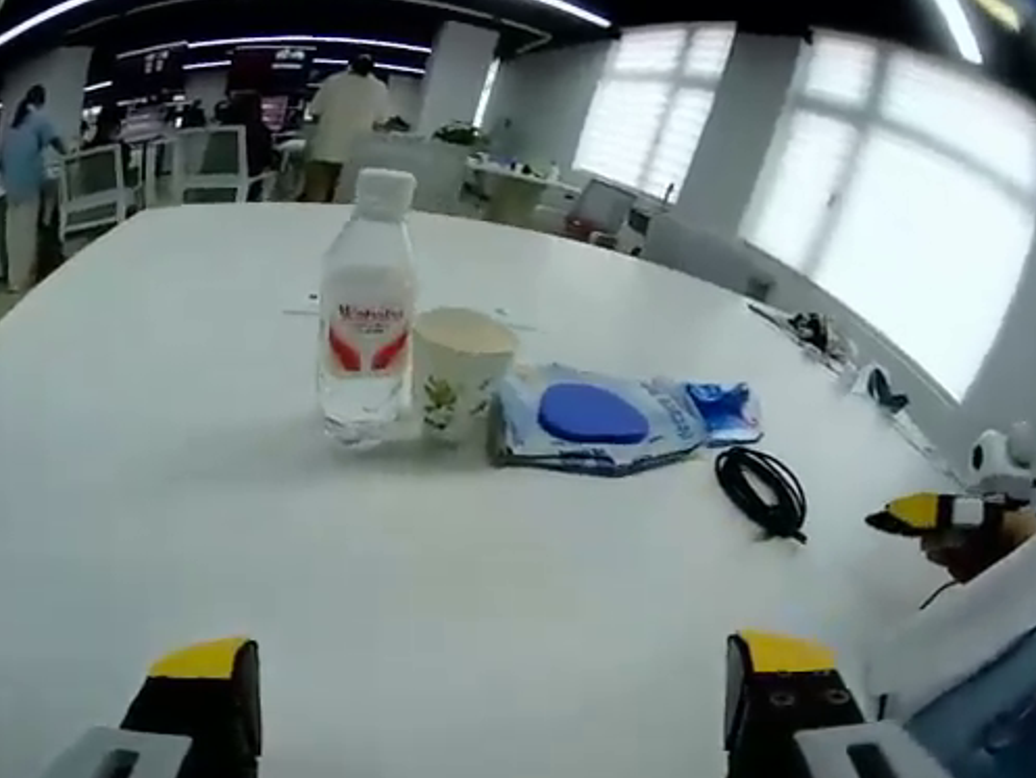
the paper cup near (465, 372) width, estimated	5.8 centimetres.
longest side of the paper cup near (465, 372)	9.3 centimetres.
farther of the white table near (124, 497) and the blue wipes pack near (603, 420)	The blue wipes pack.
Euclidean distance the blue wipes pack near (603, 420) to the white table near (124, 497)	37.0 centimetres.
